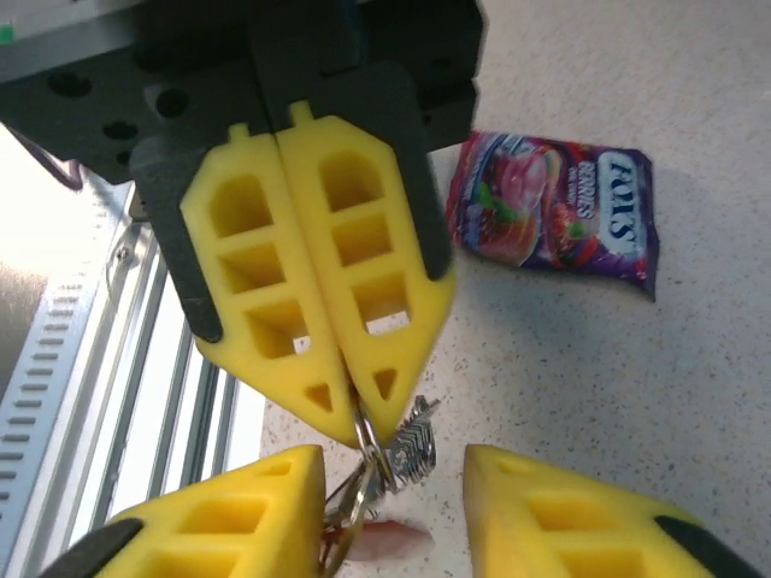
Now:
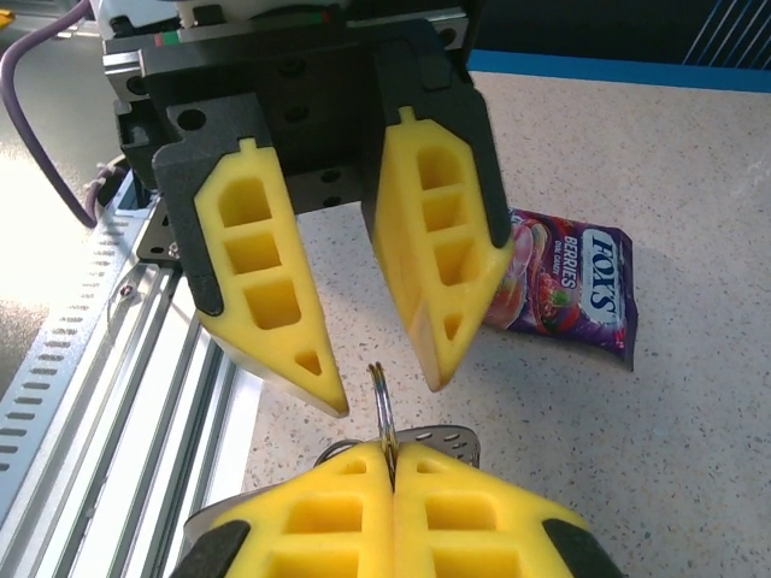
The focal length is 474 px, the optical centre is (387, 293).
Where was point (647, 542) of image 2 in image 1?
[671, 474]
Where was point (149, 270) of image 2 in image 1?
[144, 229]
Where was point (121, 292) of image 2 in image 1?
[117, 255]
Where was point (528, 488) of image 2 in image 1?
[548, 427]
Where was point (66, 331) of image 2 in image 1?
[67, 299]
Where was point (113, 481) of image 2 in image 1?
[133, 443]
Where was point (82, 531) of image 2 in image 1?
[109, 494]
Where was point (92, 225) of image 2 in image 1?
[78, 187]
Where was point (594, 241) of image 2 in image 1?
[612, 165]
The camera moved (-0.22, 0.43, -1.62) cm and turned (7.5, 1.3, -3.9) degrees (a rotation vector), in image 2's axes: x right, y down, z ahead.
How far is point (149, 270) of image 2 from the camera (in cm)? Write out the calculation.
Match in image 1: (144, 229)
Lens distortion: small
Without the rotation = (144, 229) rotated by (-7.5, -1.3, 3.9) degrees = (136, 274)
Parallax in x = 136 - 149 = -13 px
Pixels from centre = 136 - 387 = -251 px
Depth = (focal length × move right - pixels from centre × move ahead) / parallax = (474 × (-0.22) - (-251) × (-1.62)) / (-13) = (-104.28 - 406.62) / (-13) = -510.9 / (-13) = 39.3 cm
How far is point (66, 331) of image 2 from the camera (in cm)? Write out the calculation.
Match in image 1: (67, 299)
Lens distortion: small
Without the rotation = (67, 299) rotated by (-7.5, -1.3, 3.9) degrees = (47, 339)
Parallax in x = 47 - 66 = -19 px
Pixels from centre = 47 - 387 = -340 px
Depth = (focal length × move right - pixels from centre × move ahead) / parallax = (474 × (-0.22) - (-340) × (-1.62)) / (-19) = (-104.28 - 550.8) / (-19) = -655.08 / (-19) = 34.5 cm
